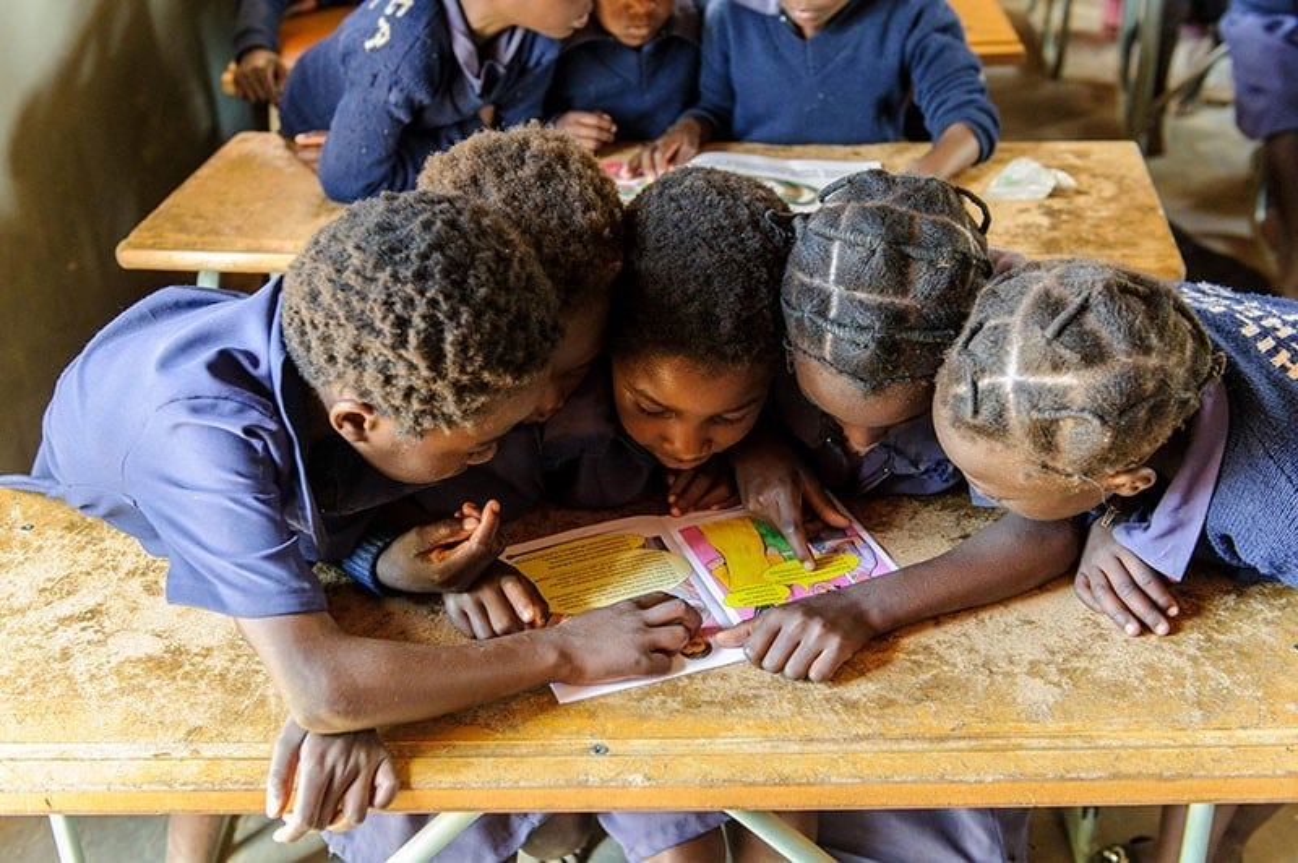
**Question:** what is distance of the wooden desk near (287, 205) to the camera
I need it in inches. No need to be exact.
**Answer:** 77 inches

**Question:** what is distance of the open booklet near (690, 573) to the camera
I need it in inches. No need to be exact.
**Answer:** 58 inches

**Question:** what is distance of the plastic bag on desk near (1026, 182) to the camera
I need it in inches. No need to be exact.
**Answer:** 78 inches

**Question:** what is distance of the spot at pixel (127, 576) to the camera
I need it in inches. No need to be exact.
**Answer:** 57 inches

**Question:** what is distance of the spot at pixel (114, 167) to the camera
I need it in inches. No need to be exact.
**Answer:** 89 inches

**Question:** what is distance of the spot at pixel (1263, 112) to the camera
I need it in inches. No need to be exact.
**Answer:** 102 inches

